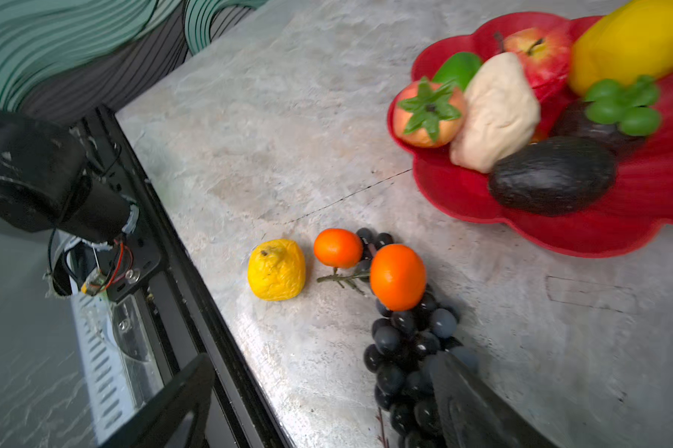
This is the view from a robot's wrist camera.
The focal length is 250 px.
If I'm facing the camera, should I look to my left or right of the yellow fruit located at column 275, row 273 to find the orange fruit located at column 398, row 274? left
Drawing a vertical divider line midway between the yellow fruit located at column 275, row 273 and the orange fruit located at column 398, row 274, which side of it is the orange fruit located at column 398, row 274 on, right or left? right
